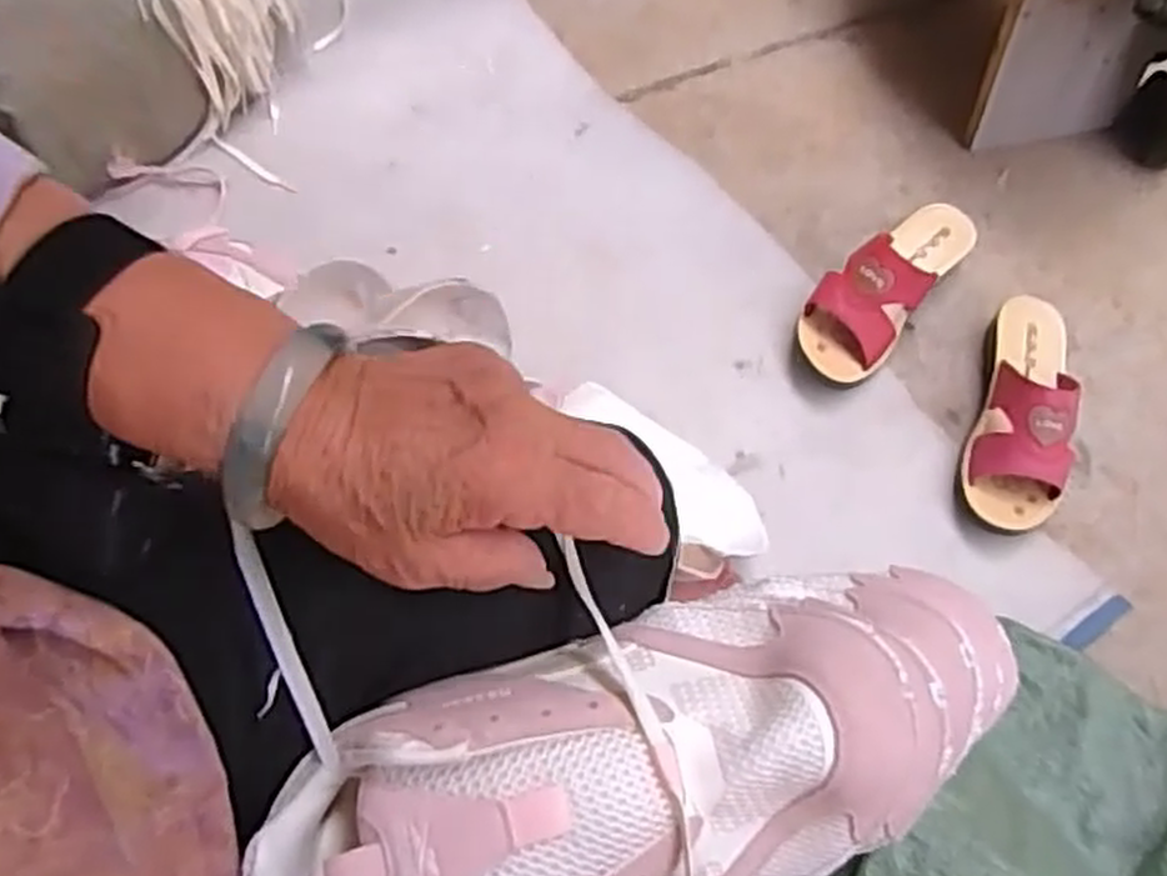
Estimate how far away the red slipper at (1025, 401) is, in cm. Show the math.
Edges: (1053, 306), (1000, 534)
Actual size across the line of sight ≈ 20.3 cm
Apparent size = √((1053 - 1000)² + (534 - 306)²) = 234 px
Focal length ≈ 960 px
Distance = focal length × actual size / apparent size = 960 × 20.3 / 234 = 83.3 cm
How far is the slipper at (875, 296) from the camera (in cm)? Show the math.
Edges: (949, 204), (816, 375)
Actual size across the line of sight ≈ 19.8 cm
Apparent size = √((949 - 816)² + (375 - 204)²) = 217 px
Distance = focal length × actual size / apparent size = 960 × 19.8 / 217 = 87.6 cm
